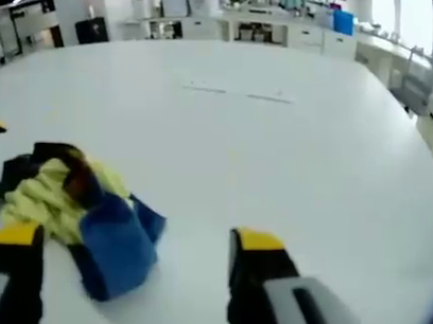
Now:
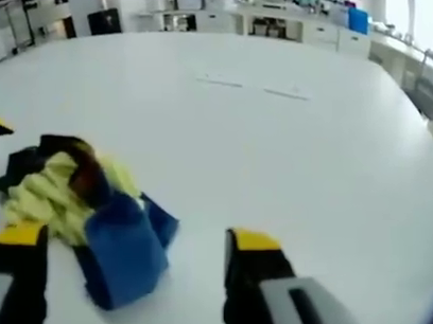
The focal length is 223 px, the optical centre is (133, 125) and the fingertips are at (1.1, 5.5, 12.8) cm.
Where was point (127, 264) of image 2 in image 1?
[120, 258]
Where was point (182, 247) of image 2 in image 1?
[170, 243]
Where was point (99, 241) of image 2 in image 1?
[92, 239]
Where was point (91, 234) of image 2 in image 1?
[85, 232]
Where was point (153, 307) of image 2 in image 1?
[145, 299]
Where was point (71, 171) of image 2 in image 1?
[64, 175]
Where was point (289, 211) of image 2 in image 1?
[273, 208]
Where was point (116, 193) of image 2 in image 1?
[107, 194]
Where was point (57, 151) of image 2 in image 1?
[51, 158]
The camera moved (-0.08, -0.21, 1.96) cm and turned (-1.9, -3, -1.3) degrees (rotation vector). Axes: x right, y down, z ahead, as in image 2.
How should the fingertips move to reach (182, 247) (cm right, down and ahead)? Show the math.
In image 1: (170, 243)
Lens distortion: too large to triangulate
Depth: about 20.0 cm
Right of the camera: about 5.0 cm
Down from the camera: about 12.4 cm
From the fingertips = (right, down, depth) - fingertips = (5.0, 12.4, 20.0) - (1.1, 5.5, 12.8) = (3.9, 6.9, 7.2) cm
Would the fingertips close on that exact spot? no
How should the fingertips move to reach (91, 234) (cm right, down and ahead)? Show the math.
In image 1: (85, 232)
Lens distortion: large, but it has little effect on this depth
With the camera's turn undone = (85, 232) rotated by (1.9, 3, 1.3) degrees = (95, 221)
Shift in y = 221 - 234 = -13 px
Pixels from centre = 221 - 125 = 96 px
Depth = (focal length * move down - pixels from centre * move ahead) / shift = (223 * (-0.21) - 96 * 1.96) / (-13) = (-46.83 - 188.16) / (-13) = -234.99 / (-13) = 18.1 cm
Right of the camera: about -3.7 cm
Down from the camera: about 9.8 cm
From the fingertips = (right, down, depth) - fingertips = (-3.7, 9.8, 18.1) - (1.1, 5.5, 12.8) = (-4.8, 4.3, 5.3) cm
Would the fingertips close on that exact spot? no
